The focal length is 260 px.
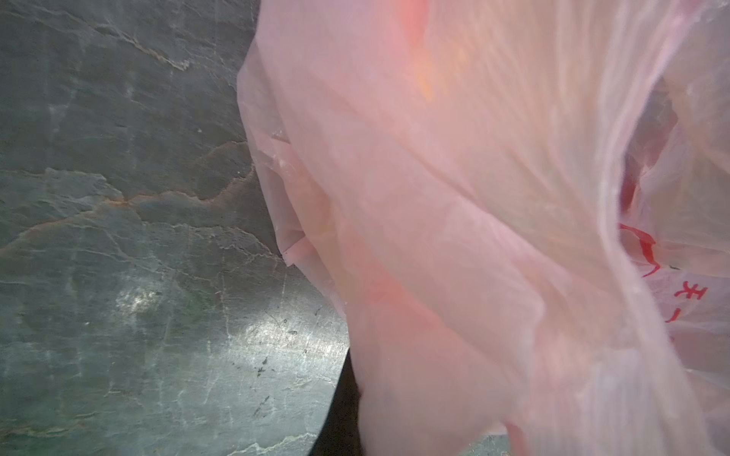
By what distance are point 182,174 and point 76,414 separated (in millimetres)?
111

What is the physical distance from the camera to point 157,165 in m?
0.123

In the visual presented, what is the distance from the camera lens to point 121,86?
0.380ft

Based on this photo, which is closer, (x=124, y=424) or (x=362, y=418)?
(x=362, y=418)

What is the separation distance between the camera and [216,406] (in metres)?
0.138

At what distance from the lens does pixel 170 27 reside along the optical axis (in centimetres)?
12.2

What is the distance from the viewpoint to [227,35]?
0.131 metres

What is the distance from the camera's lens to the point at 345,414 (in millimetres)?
70

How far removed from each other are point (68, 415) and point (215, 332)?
62mm

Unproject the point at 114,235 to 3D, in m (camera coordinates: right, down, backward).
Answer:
(-0.115, 0.008, -0.117)

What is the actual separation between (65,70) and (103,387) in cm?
13.3

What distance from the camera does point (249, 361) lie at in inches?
5.64

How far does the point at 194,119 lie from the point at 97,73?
0.039m

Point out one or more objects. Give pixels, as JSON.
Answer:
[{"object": "pink film", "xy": [473, 198]}]

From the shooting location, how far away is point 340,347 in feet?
0.539

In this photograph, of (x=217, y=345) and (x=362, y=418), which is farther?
(x=217, y=345)

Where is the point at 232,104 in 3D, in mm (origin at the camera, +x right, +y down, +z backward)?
(-69, -55, -134)
